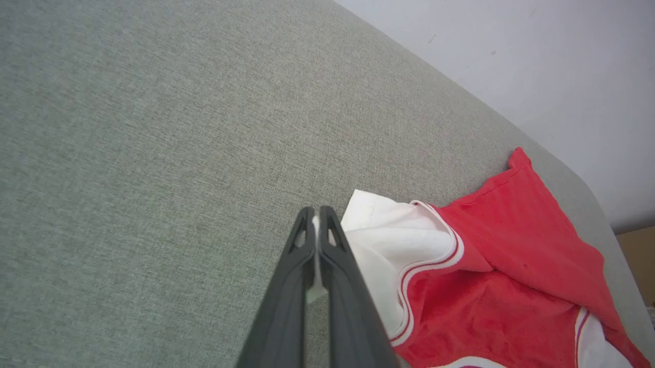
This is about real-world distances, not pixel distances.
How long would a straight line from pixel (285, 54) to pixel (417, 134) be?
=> ~15.8 cm
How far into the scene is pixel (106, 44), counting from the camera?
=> ~17.1 cm
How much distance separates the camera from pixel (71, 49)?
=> ~16.1 cm
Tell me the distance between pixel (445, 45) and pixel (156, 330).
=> ~64.6 cm
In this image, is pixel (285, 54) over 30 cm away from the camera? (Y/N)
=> N
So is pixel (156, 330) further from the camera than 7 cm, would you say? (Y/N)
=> Y
